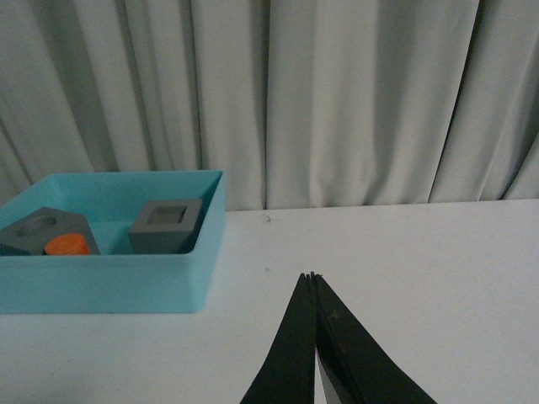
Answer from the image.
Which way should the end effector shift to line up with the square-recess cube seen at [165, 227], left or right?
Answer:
left
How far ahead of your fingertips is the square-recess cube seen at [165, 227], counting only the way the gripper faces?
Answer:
31.4 centimetres
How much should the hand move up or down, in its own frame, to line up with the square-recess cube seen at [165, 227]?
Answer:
down 19.1 centimetres
